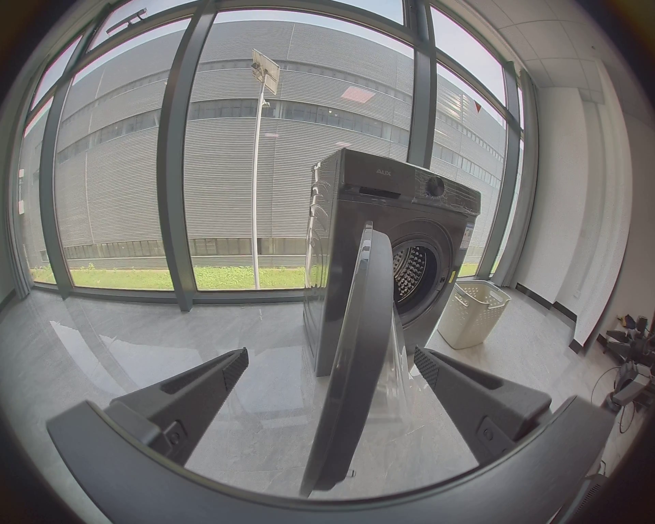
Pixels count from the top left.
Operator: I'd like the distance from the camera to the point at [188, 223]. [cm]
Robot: roughly 85.8cm
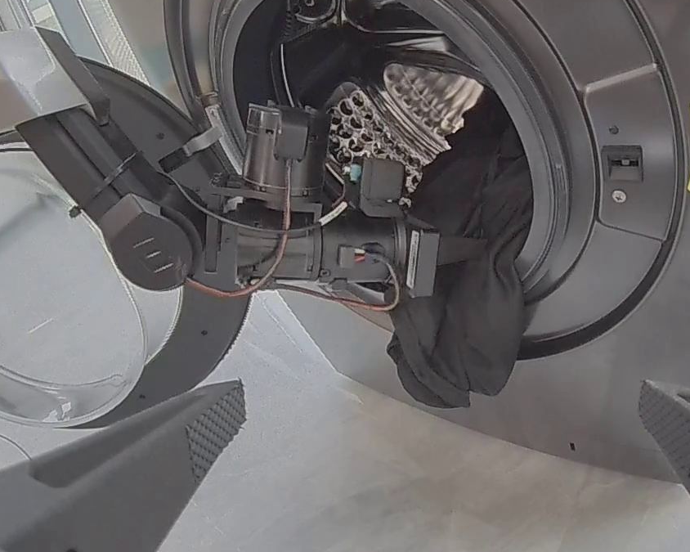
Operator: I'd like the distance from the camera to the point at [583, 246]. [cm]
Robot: roughly 24.1cm
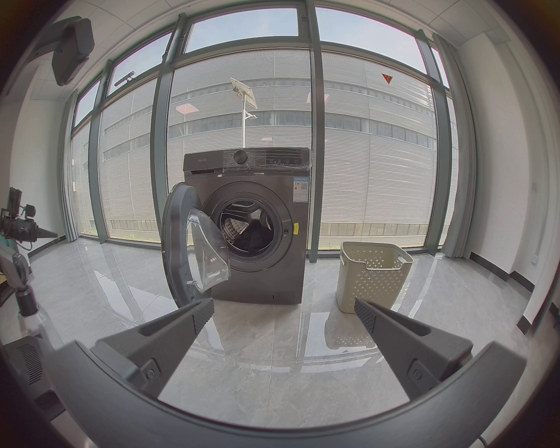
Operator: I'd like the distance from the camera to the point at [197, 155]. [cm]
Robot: roughly 59.5cm
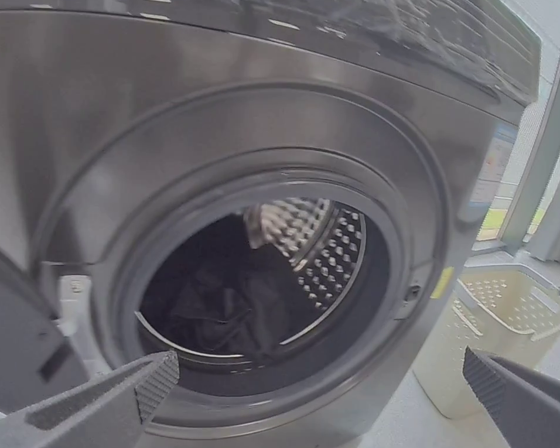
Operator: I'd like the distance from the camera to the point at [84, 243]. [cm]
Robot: roughly 19.9cm
